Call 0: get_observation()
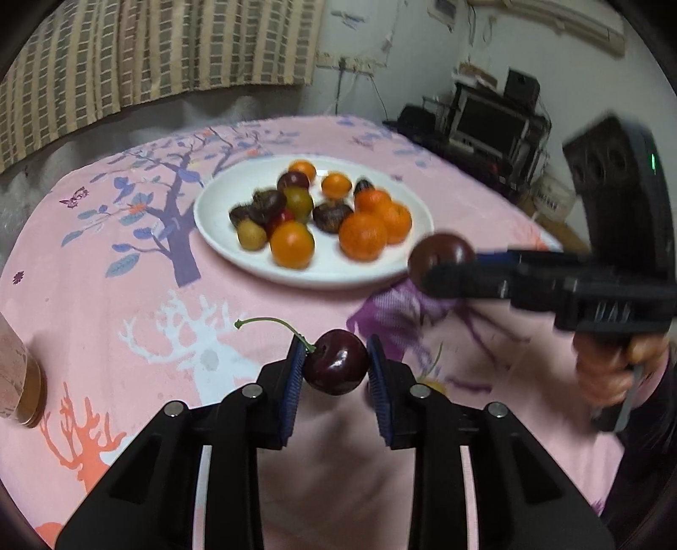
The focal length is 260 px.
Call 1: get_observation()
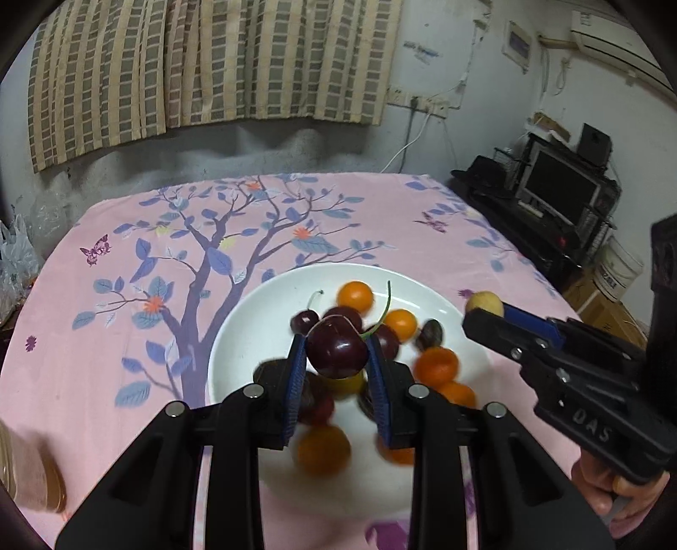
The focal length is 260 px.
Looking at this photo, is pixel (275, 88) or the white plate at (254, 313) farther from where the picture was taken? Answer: Pixel (275, 88)
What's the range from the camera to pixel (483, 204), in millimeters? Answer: Approximately 1052 mm
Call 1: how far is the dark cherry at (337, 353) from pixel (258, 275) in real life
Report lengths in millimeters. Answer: Approximately 227 mm
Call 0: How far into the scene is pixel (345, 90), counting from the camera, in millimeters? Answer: Approximately 1037 mm
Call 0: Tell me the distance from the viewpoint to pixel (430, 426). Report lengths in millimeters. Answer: Approximately 58 mm
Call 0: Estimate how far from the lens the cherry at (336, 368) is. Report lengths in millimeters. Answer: Approximately 95 mm
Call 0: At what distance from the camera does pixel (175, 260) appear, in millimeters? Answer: Approximately 214 mm
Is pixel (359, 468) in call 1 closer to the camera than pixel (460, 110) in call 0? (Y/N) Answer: Y
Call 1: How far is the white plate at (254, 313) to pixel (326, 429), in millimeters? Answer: Approximately 130 mm
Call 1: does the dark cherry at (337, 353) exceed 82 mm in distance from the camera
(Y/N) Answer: Y
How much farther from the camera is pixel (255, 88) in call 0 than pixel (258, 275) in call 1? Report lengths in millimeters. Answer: 527 mm
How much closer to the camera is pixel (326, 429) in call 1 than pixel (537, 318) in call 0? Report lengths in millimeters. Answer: 74 mm
